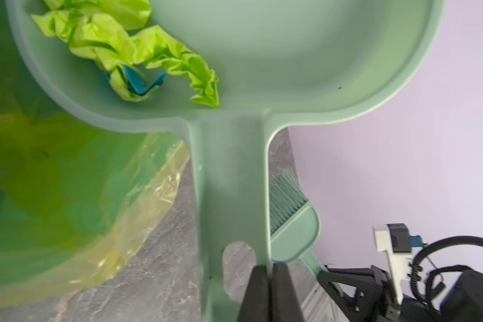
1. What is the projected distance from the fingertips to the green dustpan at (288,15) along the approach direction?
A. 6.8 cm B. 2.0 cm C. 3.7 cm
A
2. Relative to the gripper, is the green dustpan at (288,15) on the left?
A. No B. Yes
A
